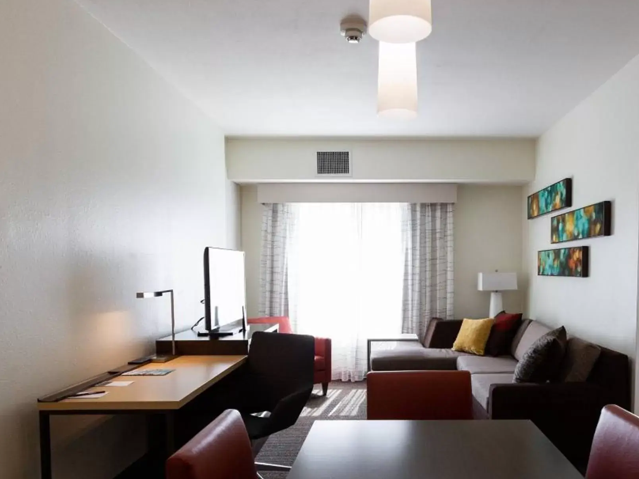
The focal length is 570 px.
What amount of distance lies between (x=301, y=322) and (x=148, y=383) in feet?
12.1

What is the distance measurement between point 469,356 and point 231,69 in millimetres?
3164

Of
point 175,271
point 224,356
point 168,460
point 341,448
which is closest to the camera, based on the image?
point 168,460

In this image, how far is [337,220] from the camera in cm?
656

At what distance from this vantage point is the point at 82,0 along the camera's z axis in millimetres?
3149

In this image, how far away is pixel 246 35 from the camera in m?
3.46

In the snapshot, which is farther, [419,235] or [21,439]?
[419,235]

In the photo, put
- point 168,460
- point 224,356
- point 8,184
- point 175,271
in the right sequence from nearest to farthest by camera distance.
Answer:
point 168,460
point 8,184
point 224,356
point 175,271

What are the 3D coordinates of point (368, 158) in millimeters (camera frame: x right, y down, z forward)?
(537, -819, 6010)

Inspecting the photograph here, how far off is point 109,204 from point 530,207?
13.9ft

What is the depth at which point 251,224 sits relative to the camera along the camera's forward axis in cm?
673

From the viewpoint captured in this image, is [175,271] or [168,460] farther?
[175,271]

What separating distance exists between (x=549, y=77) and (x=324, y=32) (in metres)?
1.66

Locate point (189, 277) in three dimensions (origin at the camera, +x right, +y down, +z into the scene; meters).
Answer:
(-1.02, 0.32, 4.82)

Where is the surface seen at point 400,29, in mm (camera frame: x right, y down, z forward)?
(211, -523, 1488)

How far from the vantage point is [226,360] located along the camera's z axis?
11.8 ft

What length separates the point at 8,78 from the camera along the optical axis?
8.53 ft

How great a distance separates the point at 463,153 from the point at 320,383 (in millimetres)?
2830

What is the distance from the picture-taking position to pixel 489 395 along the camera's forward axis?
11.2ft

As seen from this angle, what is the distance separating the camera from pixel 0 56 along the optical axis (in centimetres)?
257

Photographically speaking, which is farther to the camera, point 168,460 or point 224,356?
point 224,356

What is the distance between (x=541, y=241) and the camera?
5.53m

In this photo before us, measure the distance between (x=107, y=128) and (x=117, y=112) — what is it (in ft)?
0.62
